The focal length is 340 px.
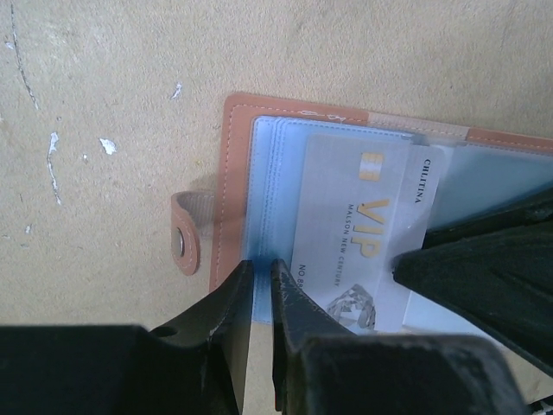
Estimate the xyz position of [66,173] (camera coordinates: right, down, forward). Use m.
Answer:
(-0.090, -0.016, 0.139)

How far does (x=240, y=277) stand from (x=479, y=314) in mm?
90

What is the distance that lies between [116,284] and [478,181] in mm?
170

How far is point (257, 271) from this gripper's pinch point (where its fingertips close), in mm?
3

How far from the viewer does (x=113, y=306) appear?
0.159 meters

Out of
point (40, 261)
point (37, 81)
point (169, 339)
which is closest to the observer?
point (169, 339)

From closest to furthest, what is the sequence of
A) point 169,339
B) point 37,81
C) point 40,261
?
point 169,339
point 37,81
point 40,261

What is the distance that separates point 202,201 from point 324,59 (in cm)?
7.7

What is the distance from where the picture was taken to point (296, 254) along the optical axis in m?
0.145

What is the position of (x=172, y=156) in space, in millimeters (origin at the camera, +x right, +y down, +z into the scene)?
(-45, -23, 140)

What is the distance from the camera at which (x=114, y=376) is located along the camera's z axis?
0.030 metres

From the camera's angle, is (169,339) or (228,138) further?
(228,138)

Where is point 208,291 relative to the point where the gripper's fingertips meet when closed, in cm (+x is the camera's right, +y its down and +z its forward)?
(-2.6, 1.4, 1.2)

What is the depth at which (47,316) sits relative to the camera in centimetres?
15.9

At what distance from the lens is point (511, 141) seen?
0.148 meters

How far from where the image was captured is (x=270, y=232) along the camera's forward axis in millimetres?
143

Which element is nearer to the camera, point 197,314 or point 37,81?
point 197,314

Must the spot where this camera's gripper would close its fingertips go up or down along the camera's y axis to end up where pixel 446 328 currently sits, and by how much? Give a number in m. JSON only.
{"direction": "down", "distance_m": 0.034}

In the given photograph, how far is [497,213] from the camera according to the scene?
0.467ft

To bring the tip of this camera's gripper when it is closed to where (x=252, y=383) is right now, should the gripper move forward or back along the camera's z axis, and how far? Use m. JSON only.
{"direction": "forward", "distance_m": 0.031}

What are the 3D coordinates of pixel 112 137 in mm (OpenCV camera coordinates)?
(-69, -30, 136)

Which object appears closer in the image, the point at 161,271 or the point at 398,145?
the point at 398,145

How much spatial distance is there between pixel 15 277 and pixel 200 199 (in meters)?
0.094

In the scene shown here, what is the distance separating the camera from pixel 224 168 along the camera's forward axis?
143 millimetres

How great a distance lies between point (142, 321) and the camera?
0.534 feet

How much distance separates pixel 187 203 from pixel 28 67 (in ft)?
0.257

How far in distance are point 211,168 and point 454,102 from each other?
0.350 ft
